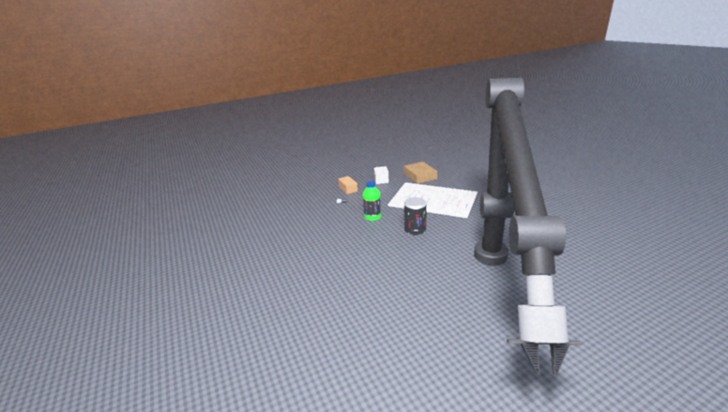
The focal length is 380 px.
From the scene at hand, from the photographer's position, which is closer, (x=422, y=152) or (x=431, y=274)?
(x=431, y=274)

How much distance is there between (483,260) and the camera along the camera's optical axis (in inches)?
43.67

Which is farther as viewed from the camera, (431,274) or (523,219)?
(431,274)

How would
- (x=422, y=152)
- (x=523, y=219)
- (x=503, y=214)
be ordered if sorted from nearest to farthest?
(x=523, y=219)
(x=503, y=214)
(x=422, y=152)

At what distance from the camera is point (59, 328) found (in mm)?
993

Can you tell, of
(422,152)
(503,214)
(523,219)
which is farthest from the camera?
(422,152)

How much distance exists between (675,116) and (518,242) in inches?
85.46

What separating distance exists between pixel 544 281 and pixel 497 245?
43.0cm

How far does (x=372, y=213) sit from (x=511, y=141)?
0.625 m

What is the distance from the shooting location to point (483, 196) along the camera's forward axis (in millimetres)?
1045

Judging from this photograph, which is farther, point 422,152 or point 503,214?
point 422,152

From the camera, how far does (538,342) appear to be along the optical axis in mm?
648

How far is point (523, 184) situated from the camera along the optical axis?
2.476ft

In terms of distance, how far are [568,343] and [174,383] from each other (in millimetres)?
791

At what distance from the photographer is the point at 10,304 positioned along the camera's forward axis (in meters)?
1.089

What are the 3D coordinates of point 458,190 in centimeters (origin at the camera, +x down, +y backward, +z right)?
(-6.3, -154.6, 38.1)

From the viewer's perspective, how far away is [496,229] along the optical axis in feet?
3.507

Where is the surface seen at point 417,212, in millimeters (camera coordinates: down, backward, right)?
(21, -1228, 175)

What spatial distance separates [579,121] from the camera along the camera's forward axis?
2.205 m

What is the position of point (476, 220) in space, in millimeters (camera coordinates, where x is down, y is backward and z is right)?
(49, -1337, 392)

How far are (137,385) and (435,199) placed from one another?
109.6 cm

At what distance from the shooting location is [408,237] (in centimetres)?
126.5

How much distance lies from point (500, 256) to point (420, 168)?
0.665 metres
